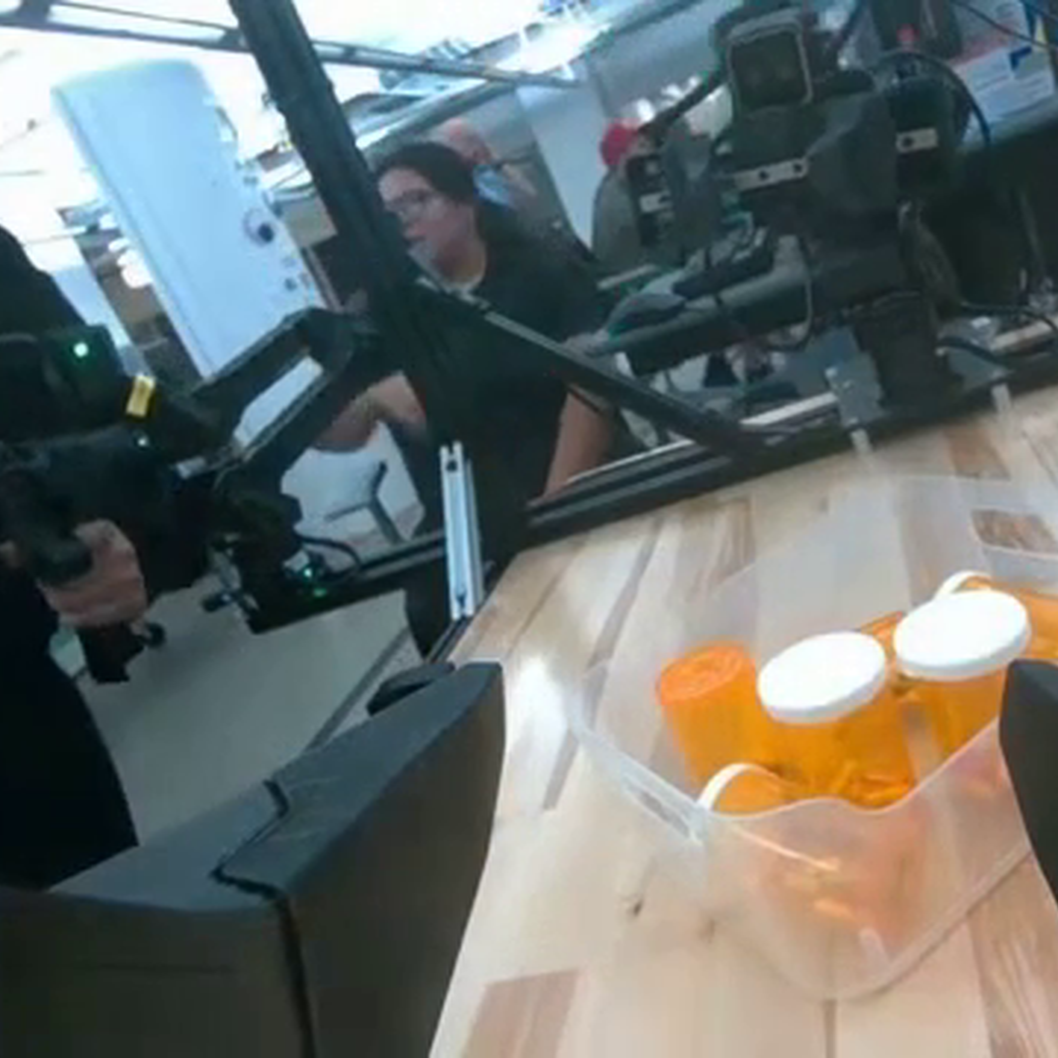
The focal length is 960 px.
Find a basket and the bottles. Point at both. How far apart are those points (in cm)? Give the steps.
Basket: pixel (900, 839), depth ≈ 28.3 cm
Bottles: pixel (824, 692), depth ≈ 31.0 cm
Offset across the image ≈ 4.3 cm
Depth offset = 31.0 − 28.3 = 2.7 cm
Distance = √(offset across the image² + depth offset²) = √(4.3² + 2.7²) = 5.1 cm
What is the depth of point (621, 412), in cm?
81.8
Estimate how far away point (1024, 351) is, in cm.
72.5
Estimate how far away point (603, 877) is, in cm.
38.8
